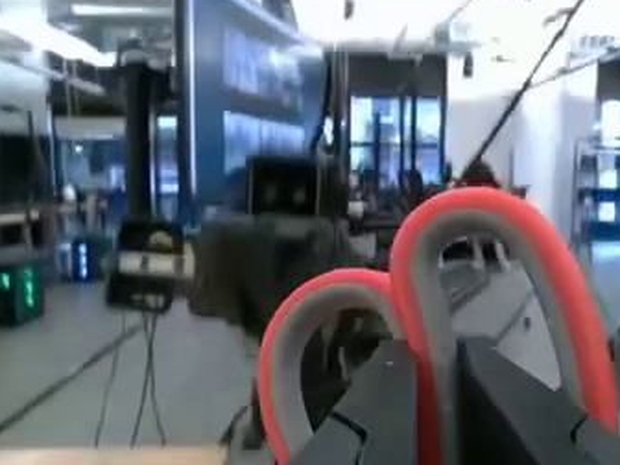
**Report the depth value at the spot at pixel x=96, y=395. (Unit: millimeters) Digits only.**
3040

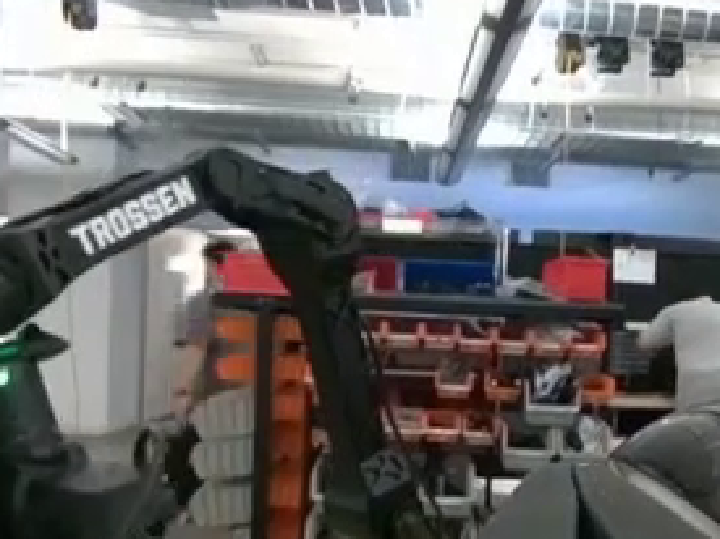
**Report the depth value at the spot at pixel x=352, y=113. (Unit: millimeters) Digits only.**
4854

